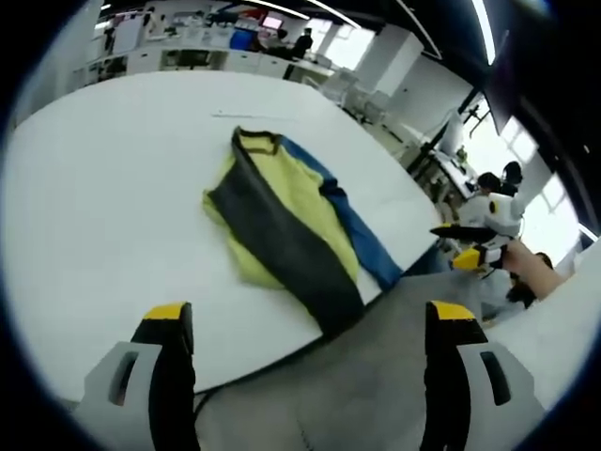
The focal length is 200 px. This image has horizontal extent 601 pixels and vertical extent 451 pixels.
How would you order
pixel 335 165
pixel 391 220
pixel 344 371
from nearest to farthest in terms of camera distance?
pixel 344 371 < pixel 391 220 < pixel 335 165

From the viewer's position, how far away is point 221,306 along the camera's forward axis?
21.3cm

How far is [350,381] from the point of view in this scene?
0.217 metres

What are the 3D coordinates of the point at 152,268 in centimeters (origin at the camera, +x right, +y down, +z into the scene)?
(-20.3, 6.2, 19.5)

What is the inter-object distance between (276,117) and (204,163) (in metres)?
0.349

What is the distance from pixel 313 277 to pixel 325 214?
0.133 meters

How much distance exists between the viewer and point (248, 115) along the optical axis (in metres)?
0.531

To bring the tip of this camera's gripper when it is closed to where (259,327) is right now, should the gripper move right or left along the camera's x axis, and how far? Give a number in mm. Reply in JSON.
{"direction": "left", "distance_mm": 58}

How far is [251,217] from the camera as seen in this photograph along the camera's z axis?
27.4 cm

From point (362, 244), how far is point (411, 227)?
232mm

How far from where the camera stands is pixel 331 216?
1.191 feet

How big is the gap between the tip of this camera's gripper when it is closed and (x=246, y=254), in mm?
143

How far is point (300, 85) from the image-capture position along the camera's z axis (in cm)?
107.5

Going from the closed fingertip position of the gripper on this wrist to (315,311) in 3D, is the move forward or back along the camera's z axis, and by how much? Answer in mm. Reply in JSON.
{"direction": "forward", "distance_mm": 115}

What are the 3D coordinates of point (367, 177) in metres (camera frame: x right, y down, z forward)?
(0.181, -0.133, 0.580)

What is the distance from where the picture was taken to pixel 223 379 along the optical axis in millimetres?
156

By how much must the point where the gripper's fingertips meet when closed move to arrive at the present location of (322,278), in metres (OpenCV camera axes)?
(0.022, 0.029, 0.142)

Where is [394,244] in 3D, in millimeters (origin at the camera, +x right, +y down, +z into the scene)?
(202, 56, 433)

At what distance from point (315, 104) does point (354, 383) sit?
103.1cm

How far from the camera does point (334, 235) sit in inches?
13.25

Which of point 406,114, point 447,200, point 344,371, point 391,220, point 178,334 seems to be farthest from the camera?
point 406,114

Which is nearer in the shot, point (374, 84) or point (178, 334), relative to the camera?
point (178, 334)

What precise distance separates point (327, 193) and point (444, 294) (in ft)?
0.992

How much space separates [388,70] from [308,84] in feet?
7.963

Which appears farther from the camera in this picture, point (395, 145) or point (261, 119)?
point (395, 145)

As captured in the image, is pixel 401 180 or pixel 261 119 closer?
pixel 261 119

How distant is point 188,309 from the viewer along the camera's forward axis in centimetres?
8.5
